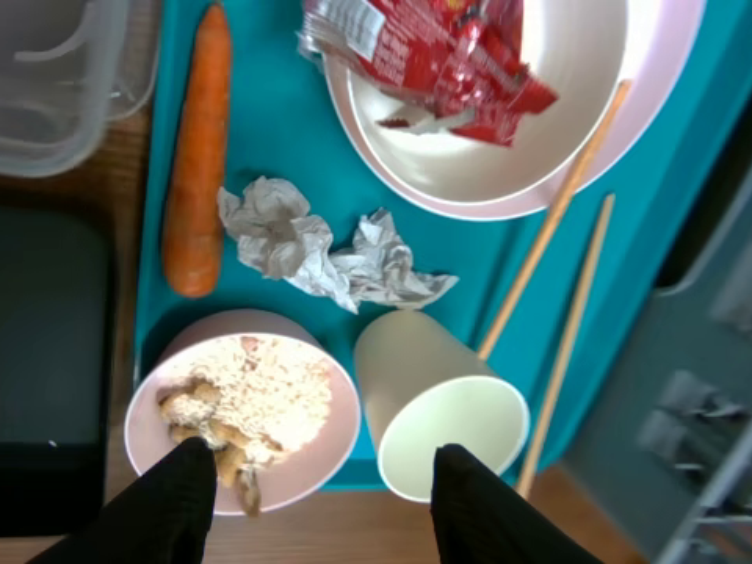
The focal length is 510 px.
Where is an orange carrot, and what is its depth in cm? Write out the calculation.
Location: (193, 229)
Opposite edges: (177, 148), (225, 152)
Apparent size = √((225 − 177)² + (152 − 148)²) = 48 px
True size ≈ 2.1 cm
Distance = focal length × true size / apparent size = 510 × 2.1 / 48 = 22.3 cm
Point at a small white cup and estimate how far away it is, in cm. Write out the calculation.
Location: (472, 398)
Opposite edges: (368, 423), (492, 374)
Apparent size = √((492 − 368)² + (423 − 374)²) = 133 px
True size ≈ 6.3 cm
Distance = focal length × true size / apparent size = 510 × 6.3 / 133 = 24.2 cm
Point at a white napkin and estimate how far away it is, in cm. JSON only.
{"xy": [284, 237], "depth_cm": 21.4}
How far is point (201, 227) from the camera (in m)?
0.231
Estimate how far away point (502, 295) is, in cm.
31.7
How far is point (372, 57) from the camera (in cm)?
19.6
